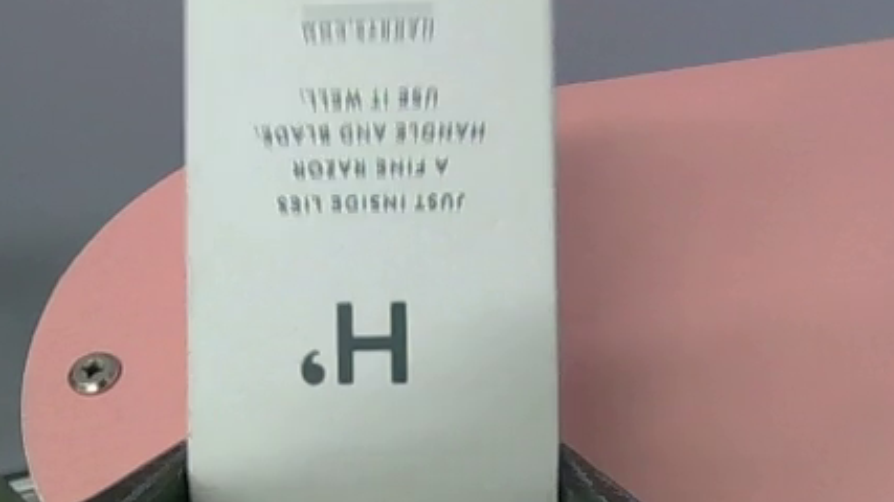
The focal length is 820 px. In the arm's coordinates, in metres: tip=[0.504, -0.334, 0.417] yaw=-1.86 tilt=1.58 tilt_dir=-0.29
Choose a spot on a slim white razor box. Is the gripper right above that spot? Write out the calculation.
Slim white razor box: at (375, 339)
Going straight down, the gripper lands at: (379, 458)
Error right in the picture: about 0.000 m
Error up in the picture: about 0.001 m
Picture right, in the arm's axes = (cos(yaw), sin(yaw)) = (cos(-1.86), sin(-1.86)) = (-0.285, -0.958)
Picture up, in the arm's axes = (-sin(yaw), cos(yaw)) = (0.958, -0.285)
Move = error right * picture right + error up * picture up = 0.000 * (-0.285, -0.958) + 0.001 * (0.958, -0.285) = (0.001, 0.000) m
New position = tip + move = (0.504, -0.334) + (0.001, 0.000) = (0.505, -0.334) m
Distance to move = sqrt(0.001^2 + 0.000^2) = 0.001 m
Lined up (within 0.02 m)? 0.001 < 0.02, so yes
